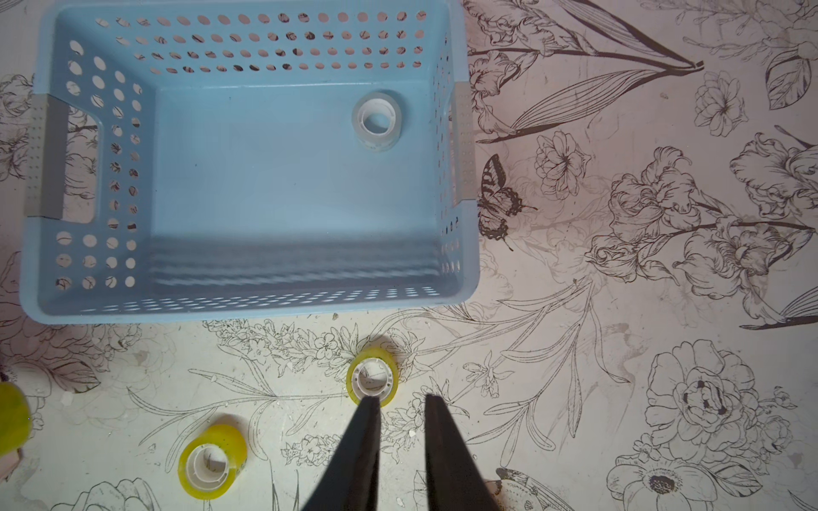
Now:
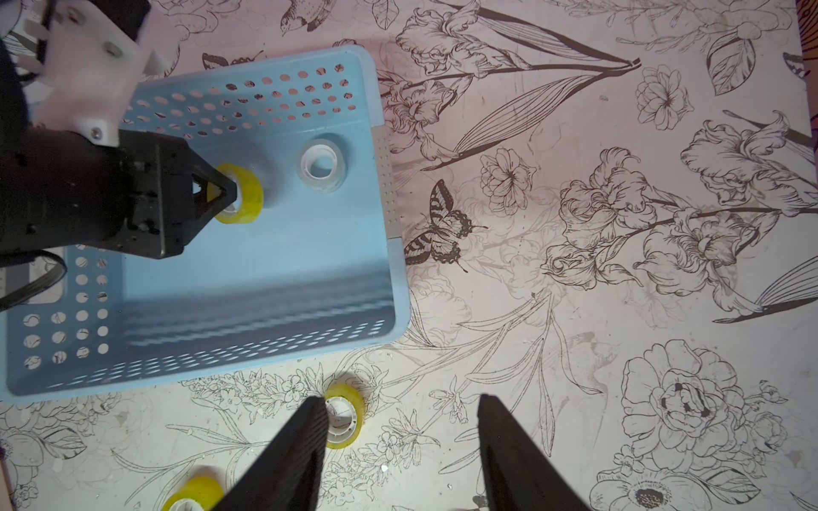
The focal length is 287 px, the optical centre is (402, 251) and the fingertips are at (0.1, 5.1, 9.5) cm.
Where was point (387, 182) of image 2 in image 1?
[468, 140]
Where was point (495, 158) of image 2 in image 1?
[552, 140]
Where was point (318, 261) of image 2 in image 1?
[363, 220]
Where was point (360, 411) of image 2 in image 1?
[395, 376]
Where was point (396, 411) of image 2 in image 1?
[429, 379]
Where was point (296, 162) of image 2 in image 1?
[352, 113]
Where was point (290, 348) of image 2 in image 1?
[329, 301]
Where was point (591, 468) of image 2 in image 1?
[611, 451]
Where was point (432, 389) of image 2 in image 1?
[467, 361]
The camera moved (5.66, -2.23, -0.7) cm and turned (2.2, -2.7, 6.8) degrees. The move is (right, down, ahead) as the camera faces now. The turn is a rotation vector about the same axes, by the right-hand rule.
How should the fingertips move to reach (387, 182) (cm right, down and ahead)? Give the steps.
Same point in image 1: (468, 140)
Lens distortion: small
Without the rotation = (468, 140) rotated by (-2.2, 2.7, -6.8) degrees = (468, 144)
Shift in x = 468 - 387 = 81 px
Pixels from centre = 468 - 402 = 66 px
Depth = (focal length * move right - pixels from centre * move ahead) / shift = (287 * 5.66 - 66 * (-0.7)) / 81 = (1624.42 - (-46.2)) / 81 = 1670.62 / 81 = 20.6 cm
Right of the camera ~ -1.0 cm
Down from the camera ~ -4.7 cm
Offset = (right, down, depth) - fingertips = (-1.0, -4.7, 20.6) - (0.1, 5.1, 9.5) = (-1.1, -9.8, 11.1) cm
Is that point where the fingertips would close? no
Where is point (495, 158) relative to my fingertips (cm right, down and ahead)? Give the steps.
Same point in image 1: (552, 140)
Lens distortion: small
Without the rotation = (552, 140) rotated by (-2.2, 2.7, -6.8) degrees = (553, 132)
Shift in x = 553 - 495 = 58 px
Pixels from centre = 553 - 402 = 151 px
Depth = (focal length * move right - pixels from centre * move ahead) / shift = (287 * 5.66 - 151 * (-0.7)) / 58 = (1624.42 - (-105.7)) / 58 = 1730.12 / 58 = 29.8 cm
Right of the camera ~ 9.6 cm
Down from the camera ~ -9.0 cm
Offset = (right, down, depth) - fingertips = (9.6, -9.0, 29.8) - (0.1, 5.1, 9.5) = (9.5, -14.1, 20.3) cm
Is that point where the fingertips would close? no
